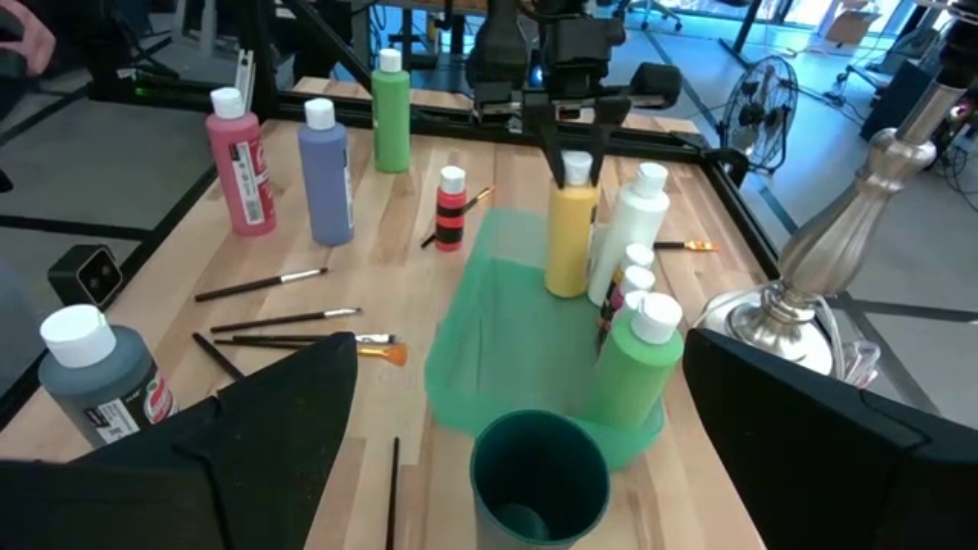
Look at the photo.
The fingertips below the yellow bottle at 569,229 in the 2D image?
Yes.
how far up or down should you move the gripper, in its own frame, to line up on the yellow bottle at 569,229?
Go 7.9 centimetres down.
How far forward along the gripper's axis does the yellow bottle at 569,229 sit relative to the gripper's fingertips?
The yellow bottle at 569,229: 37.6 centimetres.
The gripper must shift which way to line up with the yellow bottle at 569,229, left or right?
Right!
